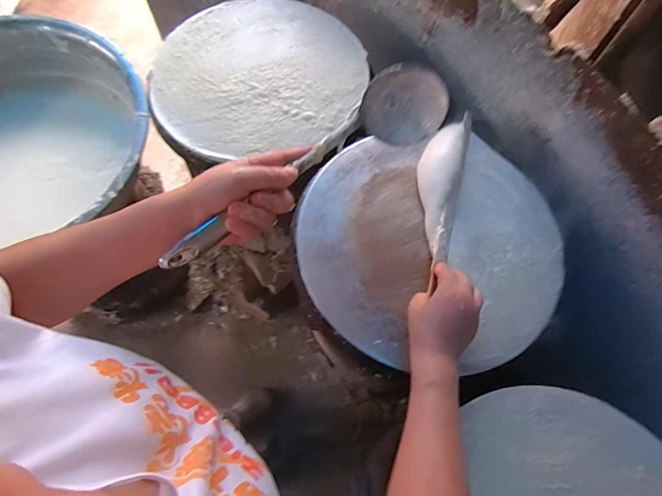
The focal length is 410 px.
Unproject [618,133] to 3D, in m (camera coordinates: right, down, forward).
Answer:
(0.394, -0.156, 0.557)

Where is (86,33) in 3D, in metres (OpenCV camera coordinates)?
(-0.529, -0.464, 0.879)

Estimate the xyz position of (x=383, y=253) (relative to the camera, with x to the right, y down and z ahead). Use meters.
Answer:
(0.072, 0.008, 0.565)

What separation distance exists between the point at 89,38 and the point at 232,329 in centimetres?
95.0

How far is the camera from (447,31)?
75.6 centimetres

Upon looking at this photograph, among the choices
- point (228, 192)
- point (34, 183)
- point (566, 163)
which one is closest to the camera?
point (228, 192)

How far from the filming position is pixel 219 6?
2.580 ft

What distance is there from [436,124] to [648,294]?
0.44 m

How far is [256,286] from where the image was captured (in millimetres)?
1227

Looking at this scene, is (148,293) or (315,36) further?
(148,293)

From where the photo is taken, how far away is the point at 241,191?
1.206 ft

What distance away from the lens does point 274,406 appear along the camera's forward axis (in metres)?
1.36

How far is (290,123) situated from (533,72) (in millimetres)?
394

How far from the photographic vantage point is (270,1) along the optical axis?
795 mm

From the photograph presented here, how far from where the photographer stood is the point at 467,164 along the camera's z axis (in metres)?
0.61

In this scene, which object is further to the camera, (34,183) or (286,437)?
(286,437)

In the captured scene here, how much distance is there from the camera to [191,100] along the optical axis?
27.30 inches

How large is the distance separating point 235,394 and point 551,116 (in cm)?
121.8

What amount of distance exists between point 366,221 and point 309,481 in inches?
39.47

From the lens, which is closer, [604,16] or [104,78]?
[604,16]

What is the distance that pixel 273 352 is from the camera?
54.98 inches

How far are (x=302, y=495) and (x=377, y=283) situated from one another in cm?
98.1

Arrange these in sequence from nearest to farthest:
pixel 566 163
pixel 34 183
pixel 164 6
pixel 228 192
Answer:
pixel 228 192
pixel 566 163
pixel 34 183
pixel 164 6
